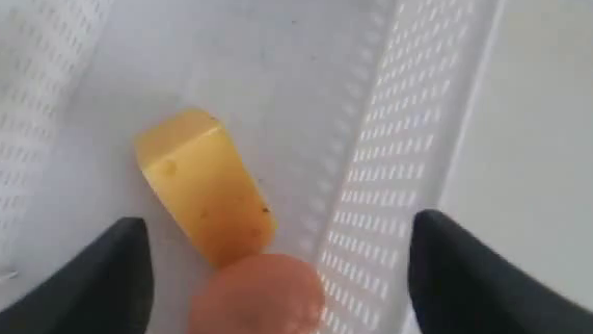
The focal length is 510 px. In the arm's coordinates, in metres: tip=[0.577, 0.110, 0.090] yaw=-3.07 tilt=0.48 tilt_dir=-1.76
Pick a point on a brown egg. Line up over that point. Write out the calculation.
Brown egg: pixel (254, 312)
Spot straight below the gripper: (244, 215)
Error right in the image ~ 0.004 m
Error up in the image ~ -0.033 m
Image right, in the arm's axes = (cos(yaw), sin(yaw)) = (cos(-3.07), sin(-3.07)) = (-0.997, -0.072)
Image up, in the arm's axes = (-sin(yaw), cos(yaw)) = (0.072, -0.997)
Move = error right * image right + error up * image up = 0.004 * (-0.997, -0.072) + (-0.033) * (0.072, -0.997) = (-0.006, 0.033) m
Target = tip + move = (0.577, 0.110) + (-0.006, 0.033) = (0.571, 0.143) m
Length of the move = sqrt((-0.006)**2 + 0.033**2) = 0.034 m
Lined up before moving (within 0.02 m)? 0.034 >= 0.02, so no
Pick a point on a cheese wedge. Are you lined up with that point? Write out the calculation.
Cheese wedge: pixel (203, 185)
Spot straight below the gripper: (244, 215)
Error right in the image ~ -0.017 m
Error up in the image ~ 0.012 m
Image right, in the arm's axes = (cos(yaw), sin(yaw)) = (cos(-3.07), sin(-3.07)) = (-0.997, -0.072)
Image up, in the arm's axes = (-sin(yaw), cos(yaw)) = (0.072, -0.997)
Move = error right * image right + error up * image up = -0.017 * (-0.997, -0.072) + 0.012 * (0.072, -0.997) = (0.018, -0.011) m
Target = tip + move = (0.577, 0.110) + (0.018, -0.011) = (0.595, 0.099) m
Length of the move = sqrt(0.018**2 + (-0.011)**2) = 0.021 m
Lined up (within 0.02 m)? 0.021 >= 0.02, so no
